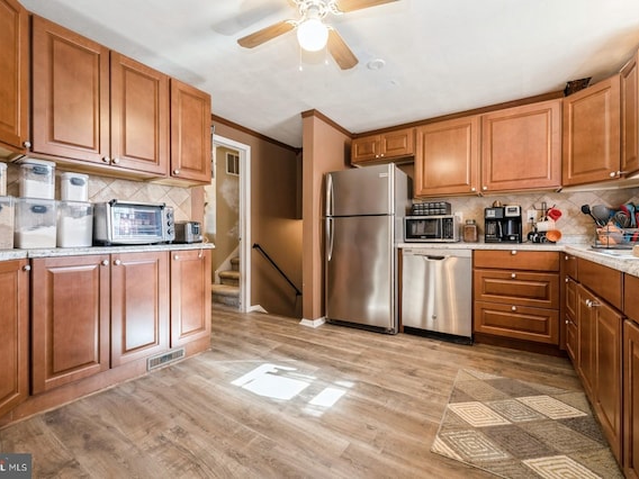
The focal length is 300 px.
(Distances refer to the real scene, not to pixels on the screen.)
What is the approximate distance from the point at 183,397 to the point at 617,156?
3.49 meters

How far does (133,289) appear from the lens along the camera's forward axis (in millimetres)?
1994

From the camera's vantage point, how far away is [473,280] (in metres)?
2.80

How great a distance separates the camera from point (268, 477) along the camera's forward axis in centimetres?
121

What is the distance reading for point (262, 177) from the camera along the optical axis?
164 inches

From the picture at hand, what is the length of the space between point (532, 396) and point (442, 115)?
2790 mm

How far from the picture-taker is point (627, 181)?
2.38 metres

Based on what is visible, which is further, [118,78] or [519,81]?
[519,81]

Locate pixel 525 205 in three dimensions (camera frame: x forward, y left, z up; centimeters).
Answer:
(313, -214, 36)

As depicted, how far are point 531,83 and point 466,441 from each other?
295cm

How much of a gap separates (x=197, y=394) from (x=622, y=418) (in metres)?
2.05

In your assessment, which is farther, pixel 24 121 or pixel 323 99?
pixel 323 99

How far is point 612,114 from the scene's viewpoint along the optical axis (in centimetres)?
230

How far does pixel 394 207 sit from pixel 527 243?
1301 millimetres

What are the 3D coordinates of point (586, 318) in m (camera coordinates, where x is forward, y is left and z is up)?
(1.71, -1.51, -0.45)

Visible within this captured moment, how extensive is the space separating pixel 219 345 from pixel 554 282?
2.89 m

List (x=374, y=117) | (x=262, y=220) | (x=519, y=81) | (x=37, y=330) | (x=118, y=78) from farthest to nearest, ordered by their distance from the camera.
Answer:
(x=262, y=220) → (x=374, y=117) → (x=519, y=81) → (x=118, y=78) → (x=37, y=330)

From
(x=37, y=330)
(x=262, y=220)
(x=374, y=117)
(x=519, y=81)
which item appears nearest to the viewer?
(x=37, y=330)

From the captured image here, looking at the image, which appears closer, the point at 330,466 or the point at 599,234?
the point at 330,466

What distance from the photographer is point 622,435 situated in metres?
1.16

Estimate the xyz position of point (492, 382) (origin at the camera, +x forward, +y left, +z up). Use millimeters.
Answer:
(2044, -1171, -975)

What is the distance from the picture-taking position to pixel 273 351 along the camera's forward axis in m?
2.56

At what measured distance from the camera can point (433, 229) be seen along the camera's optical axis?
3.08 metres
